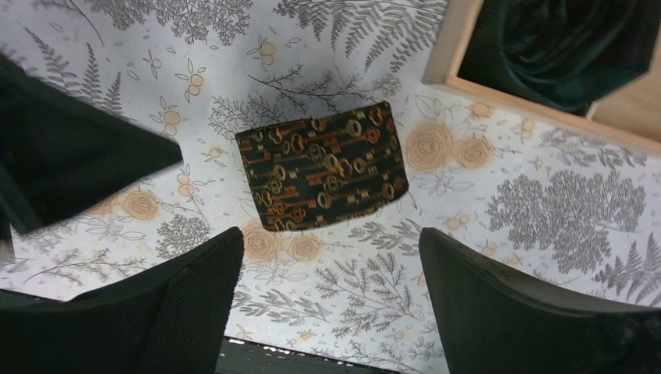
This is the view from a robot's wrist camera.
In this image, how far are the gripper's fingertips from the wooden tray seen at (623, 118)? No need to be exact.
0.30 meters from the fingertips.
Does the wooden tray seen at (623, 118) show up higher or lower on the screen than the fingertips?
The wooden tray seen at (623, 118) is higher in the shot.
